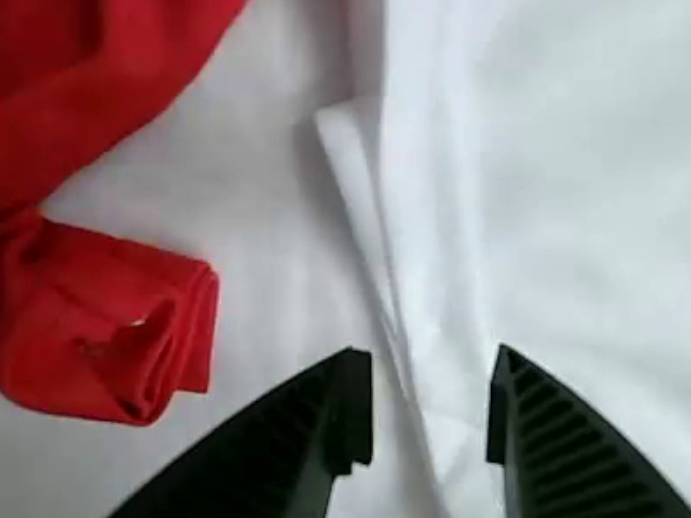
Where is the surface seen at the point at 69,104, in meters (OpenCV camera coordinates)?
(-0.042, -0.023, 0.123)

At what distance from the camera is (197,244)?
15.7 cm

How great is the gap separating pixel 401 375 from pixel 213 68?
0.073 m

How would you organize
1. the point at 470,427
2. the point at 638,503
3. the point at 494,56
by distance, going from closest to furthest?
1. the point at 638,503
2. the point at 494,56
3. the point at 470,427

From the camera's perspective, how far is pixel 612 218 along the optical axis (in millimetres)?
148

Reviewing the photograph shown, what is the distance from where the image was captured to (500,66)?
0.453 feet

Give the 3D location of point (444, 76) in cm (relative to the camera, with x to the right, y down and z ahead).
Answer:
(1.8, -3.3, 13.9)

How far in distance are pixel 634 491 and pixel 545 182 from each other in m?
0.069

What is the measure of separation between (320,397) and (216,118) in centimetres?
5.8

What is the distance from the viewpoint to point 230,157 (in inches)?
5.86

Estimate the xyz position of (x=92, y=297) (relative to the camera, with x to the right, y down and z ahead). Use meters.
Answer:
(-0.043, 0.007, 0.136)

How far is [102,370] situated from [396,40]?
79 millimetres

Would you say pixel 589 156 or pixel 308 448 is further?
pixel 589 156

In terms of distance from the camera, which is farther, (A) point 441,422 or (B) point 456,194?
(A) point 441,422

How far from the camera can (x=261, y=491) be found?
9.8 cm

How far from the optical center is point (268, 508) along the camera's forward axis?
0.095 metres

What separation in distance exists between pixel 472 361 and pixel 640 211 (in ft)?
0.151

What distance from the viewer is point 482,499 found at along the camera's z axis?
177 millimetres

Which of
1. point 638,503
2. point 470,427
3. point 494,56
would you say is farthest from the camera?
point 470,427

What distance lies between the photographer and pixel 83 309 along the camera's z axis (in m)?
0.136

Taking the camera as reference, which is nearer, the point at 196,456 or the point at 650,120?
the point at 196,456

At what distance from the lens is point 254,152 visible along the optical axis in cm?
14.8

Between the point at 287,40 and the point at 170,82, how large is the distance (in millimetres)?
25
